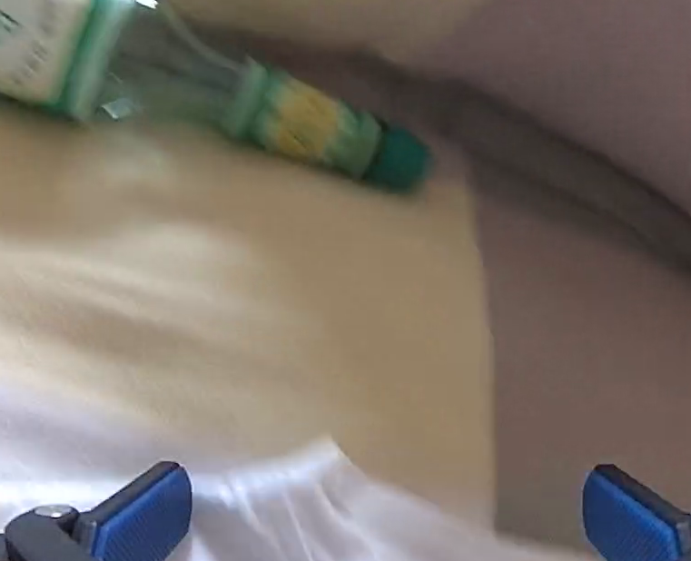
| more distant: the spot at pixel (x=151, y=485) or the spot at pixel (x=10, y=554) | The spot at pixel (x=151, y=485). |
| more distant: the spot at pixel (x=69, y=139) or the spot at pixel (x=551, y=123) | The spot at pixel (x=551, y=123). |
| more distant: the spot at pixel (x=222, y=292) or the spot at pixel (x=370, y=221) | The spot at pixel (x=370, y=221). |
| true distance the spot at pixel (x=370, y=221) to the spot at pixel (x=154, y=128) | 7.8cm. |
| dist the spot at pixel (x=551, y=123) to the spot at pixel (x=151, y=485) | 20.8cm. |
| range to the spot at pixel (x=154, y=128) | 21.1cm. |
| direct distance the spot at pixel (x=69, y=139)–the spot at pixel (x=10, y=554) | 14.4cm. |
